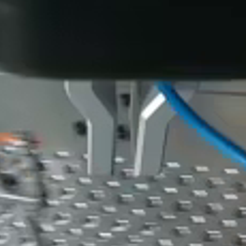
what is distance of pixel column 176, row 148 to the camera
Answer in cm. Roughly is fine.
Depth: 47 cm.
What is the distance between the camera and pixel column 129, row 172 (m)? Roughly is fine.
Roughly 0.46 m.
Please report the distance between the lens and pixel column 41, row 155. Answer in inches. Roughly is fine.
19 in from the camera.
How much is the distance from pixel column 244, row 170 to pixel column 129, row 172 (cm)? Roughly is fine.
They're about 8 cm apart.
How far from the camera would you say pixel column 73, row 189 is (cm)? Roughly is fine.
It's roughly 45 cm from the lens.
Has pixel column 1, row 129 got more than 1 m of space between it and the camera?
No.
